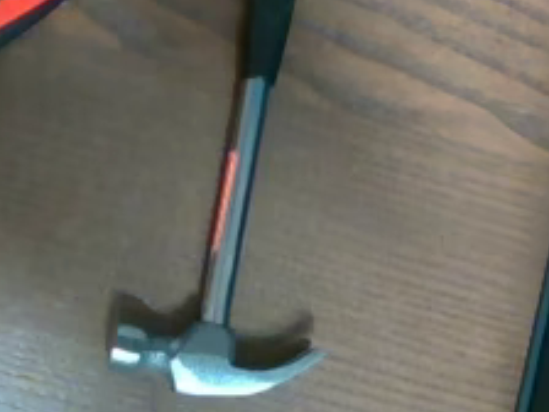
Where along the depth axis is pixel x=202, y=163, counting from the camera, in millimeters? The depth is 266 mm.
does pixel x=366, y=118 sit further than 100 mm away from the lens Yes.
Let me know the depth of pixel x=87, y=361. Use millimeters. About 247 mm.
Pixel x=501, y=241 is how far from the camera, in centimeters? It's 29.3 cm away.
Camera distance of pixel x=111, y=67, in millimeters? I'd estimate 261 mm.
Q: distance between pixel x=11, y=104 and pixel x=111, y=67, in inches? Best guess: 1.4 in.
